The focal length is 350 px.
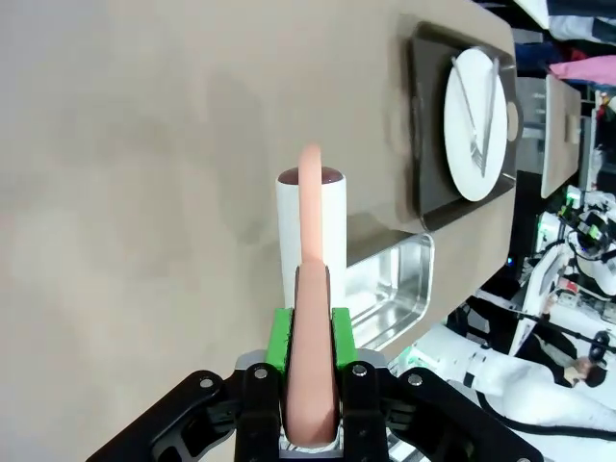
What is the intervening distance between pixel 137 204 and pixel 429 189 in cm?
38.5

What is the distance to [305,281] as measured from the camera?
17.1 centimetres

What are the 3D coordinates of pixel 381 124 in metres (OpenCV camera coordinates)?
(0.088, -0.133, 0.395)

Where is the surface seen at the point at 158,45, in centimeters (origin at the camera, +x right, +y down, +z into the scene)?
(-11.5, -14.7, 22.4)

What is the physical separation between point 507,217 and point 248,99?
70.6cm

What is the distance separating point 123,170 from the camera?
0.23m

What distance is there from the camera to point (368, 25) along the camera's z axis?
1.139 feet

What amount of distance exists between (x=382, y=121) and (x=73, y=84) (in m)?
0.33

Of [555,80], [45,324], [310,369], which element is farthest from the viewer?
[555,80]

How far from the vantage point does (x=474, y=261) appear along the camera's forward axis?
0.66 m

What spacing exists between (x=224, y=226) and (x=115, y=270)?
0.10 metres

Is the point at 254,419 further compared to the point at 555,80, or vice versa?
the point at 555,80

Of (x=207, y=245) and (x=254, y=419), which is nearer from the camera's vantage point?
(x=254, y=419)

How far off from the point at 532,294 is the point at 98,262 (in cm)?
204.7

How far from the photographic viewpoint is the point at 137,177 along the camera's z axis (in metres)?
0.24

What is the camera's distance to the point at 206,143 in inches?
10.66

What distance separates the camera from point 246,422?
9.2cm

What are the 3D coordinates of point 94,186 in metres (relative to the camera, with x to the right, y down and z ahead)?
(-0.156, -0.037, 0.222)

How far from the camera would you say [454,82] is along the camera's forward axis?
438mm

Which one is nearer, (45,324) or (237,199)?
(45,324)

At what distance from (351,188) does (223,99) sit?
0.18 metres

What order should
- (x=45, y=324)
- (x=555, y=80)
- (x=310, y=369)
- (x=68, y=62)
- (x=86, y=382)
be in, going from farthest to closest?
(x=555, y=80) > (x=86, y=382) > (x=45, y=324) > (x=68, y=62) > (x=310, y=369)

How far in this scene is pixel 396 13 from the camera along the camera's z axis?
0.37 meters
